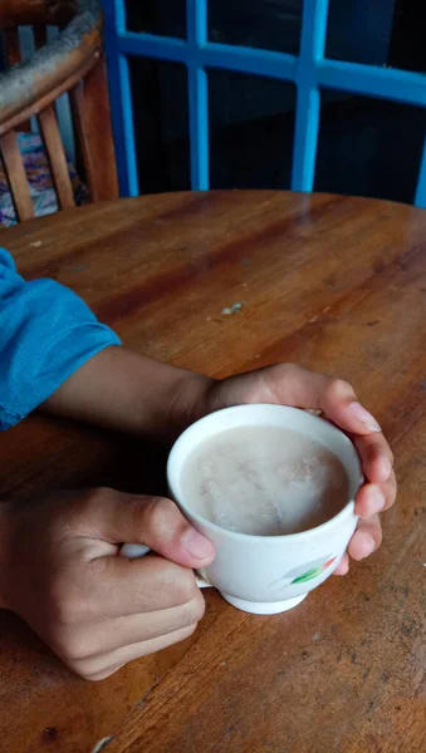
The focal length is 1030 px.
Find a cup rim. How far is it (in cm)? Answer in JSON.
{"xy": [258, 536], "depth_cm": 49.4}
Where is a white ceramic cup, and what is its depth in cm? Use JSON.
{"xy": [268, 555], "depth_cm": 49.5}
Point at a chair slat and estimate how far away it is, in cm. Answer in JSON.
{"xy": [96, 133], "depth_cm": 124.5}
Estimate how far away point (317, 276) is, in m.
0.839
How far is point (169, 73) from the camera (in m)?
1.720
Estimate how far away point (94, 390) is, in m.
0.686
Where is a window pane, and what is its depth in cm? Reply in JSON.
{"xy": [160, 124], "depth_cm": 190.2}
